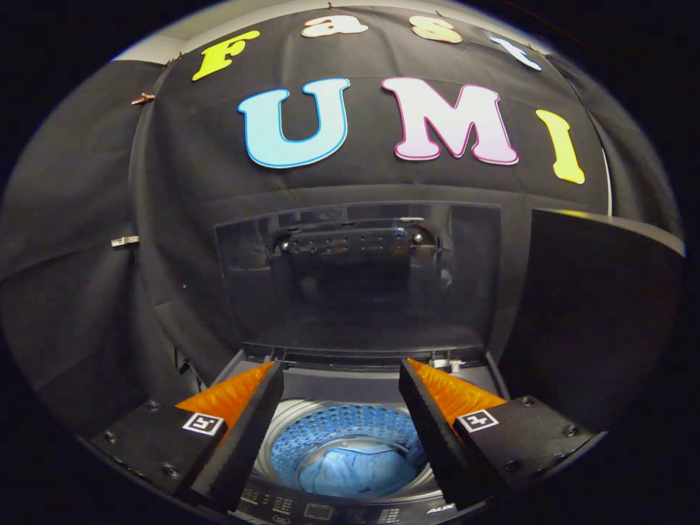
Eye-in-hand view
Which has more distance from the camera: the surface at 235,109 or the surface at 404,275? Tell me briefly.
My answer is the surface at 235,109.

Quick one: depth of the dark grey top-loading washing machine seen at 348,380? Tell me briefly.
That's 30.0cm.

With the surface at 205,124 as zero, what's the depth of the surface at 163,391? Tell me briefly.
Roughly 13.1cm farther from the camera.

